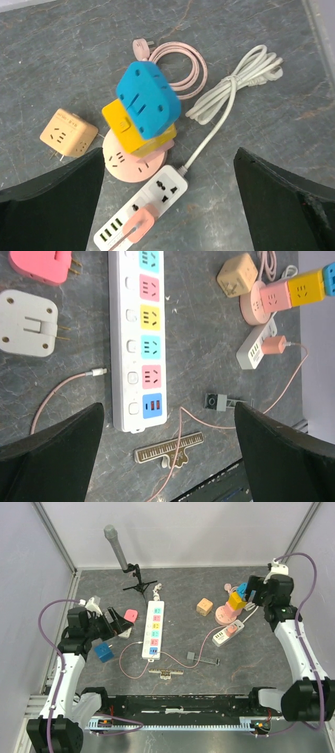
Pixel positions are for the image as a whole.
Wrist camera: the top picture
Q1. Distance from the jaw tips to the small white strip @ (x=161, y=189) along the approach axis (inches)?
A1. 2.2

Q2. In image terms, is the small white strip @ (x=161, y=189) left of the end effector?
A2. yes

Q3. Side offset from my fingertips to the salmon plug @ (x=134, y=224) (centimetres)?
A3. left: 4.5

